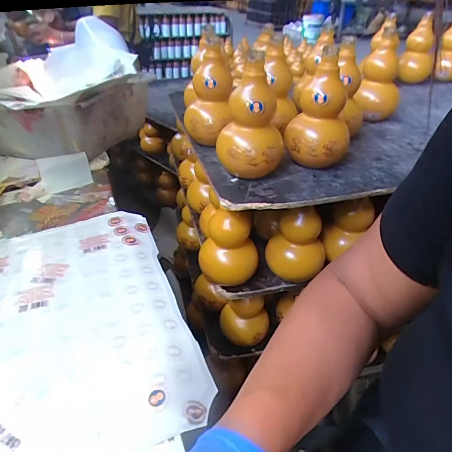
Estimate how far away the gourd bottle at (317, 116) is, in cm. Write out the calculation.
Edges: (325, 46), (333, 164)
Physical span: about 18.5 cm
Span in pixels = sqrt((333 - 325)^2 + (164 - 46)^2) = 118 px
Focal length: about 360 px
Depth = focal length * physical span / span in pixels = 360 * 18.5 / 118 = 56.4 cm
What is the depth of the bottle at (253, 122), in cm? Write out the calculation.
Edges: (250, 49), (271, 172)
Physical span: about 18.7 cm
Span in pixels = sqrt((271 - 250)^2 + (172 - 49)^2) = 125 px
Depth = focal length * physical span / span in pixels = 360 * 18.7 / 125 = 53.9 cm
